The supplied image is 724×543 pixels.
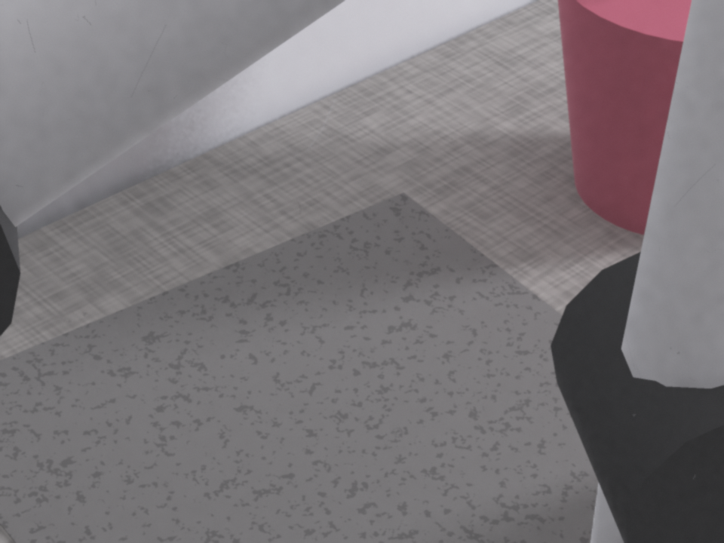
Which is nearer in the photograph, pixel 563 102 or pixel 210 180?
pixel 210 180

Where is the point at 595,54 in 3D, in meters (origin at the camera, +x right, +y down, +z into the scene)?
(0.104, -0.096, 0.819)

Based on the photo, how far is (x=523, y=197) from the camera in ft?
2.941

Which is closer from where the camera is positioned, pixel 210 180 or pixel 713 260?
pixel 713 260

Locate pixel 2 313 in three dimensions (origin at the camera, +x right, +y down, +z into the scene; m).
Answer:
(-0.088, 0.010, 0.452)

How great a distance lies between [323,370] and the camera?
790 millimetres

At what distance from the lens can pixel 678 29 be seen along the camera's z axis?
0.793m

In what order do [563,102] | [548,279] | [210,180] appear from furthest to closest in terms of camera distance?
[563,102], [210,180], [548,279]

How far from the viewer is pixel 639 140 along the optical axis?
0.833 metres

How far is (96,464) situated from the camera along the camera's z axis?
2.433ft

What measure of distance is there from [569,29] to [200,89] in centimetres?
42.4

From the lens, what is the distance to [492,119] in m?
0.951

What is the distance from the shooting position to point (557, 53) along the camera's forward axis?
3.297ft

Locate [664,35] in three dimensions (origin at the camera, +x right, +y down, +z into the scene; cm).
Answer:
(13.0, -10.1, 78.9)

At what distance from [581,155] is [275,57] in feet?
0.555

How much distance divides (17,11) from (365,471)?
357mm

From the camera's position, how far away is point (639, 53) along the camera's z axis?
79.9cm

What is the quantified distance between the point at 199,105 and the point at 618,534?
1.428ft

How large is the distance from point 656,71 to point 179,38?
0.422 meters

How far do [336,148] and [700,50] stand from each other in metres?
0.489

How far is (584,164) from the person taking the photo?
0.875 meters

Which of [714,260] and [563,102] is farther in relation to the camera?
[563,102]

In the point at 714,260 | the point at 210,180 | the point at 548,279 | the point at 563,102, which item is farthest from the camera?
the point at 563,102
